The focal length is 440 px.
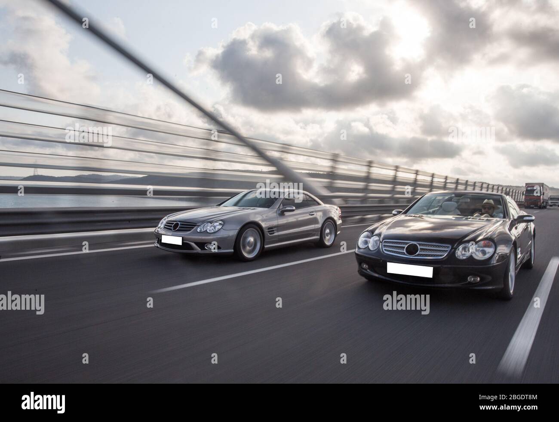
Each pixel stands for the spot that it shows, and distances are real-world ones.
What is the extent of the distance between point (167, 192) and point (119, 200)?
139 cm

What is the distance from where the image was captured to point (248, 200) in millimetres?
8391

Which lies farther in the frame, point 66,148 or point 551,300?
point 66,148

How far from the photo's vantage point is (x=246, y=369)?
307cm

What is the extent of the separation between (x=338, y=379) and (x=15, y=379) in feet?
6.95

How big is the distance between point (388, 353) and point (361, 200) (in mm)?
16541

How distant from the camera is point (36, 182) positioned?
7.78 m

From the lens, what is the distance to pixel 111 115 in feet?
31.0

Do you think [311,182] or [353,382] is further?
[311,182]

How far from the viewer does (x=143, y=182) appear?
984cm

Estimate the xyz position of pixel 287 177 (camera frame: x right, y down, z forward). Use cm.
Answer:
(28, -119, 1558)

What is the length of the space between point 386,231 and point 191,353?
117 inches

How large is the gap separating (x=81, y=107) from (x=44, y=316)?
229 inches

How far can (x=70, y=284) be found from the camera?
212 inches

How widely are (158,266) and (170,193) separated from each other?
3.94m

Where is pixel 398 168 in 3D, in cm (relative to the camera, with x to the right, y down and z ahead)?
(623, -220, 2294)

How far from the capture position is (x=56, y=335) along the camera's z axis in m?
3.66

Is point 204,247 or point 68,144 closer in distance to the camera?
point 204,247

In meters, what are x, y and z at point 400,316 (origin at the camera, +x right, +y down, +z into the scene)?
(1.22, 1.07, 4.42)

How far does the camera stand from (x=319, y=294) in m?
5.21

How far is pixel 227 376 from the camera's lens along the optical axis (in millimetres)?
2969
